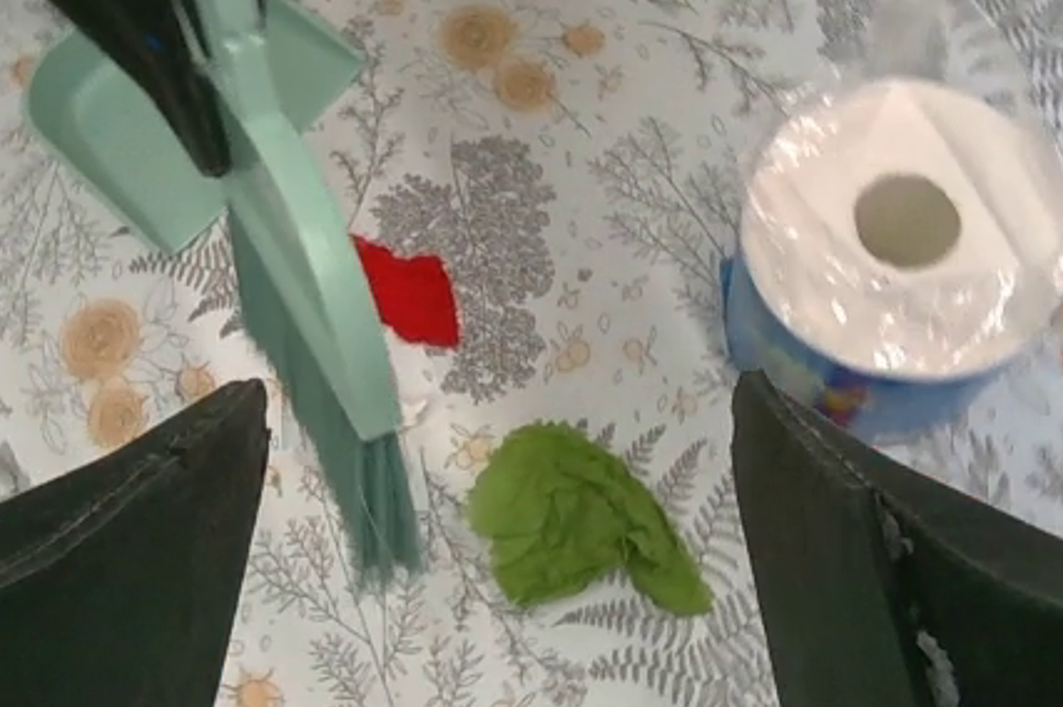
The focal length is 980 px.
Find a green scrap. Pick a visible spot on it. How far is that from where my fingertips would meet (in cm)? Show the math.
Where the fingertips would meet: at (499, 403), depth ≈ 14.9 cm
Green scrap: at (566, 516), depth ≈ 39.0 cm
Forward = object depth - fingertip depth = 39.0 - 14.9 = 24.1 cm
Right of the fingertips ≈ 2.4 cm
Down from the fingertips ≈ 7.6 cm
Distance = √(forward² + right² + down²) = √(24.1² + 2.4² + 7.6²) = 25.4 cm
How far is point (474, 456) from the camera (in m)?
0.419
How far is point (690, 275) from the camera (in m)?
0.437
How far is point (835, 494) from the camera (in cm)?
10.5
